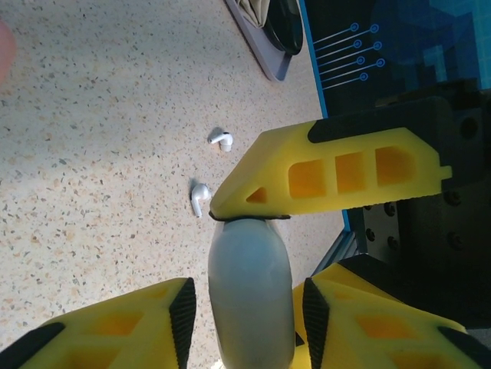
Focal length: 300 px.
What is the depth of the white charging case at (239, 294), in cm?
7.7
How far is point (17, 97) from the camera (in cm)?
17.9
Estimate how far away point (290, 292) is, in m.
0.078
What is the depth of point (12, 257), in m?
0.167
